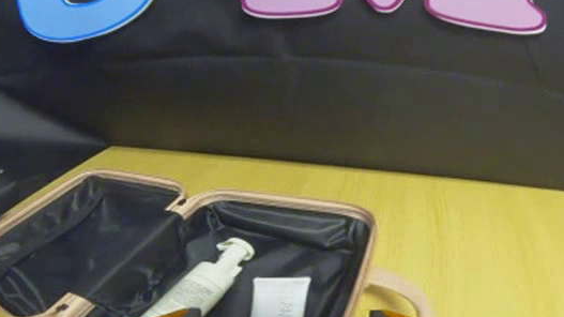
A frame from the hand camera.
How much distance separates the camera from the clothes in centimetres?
not in frame
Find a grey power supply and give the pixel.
grey power supply not found
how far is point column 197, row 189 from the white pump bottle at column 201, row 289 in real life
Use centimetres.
24.1
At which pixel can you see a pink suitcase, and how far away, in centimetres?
column 276, row 201, 37.3cm
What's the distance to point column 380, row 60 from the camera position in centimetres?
37.3
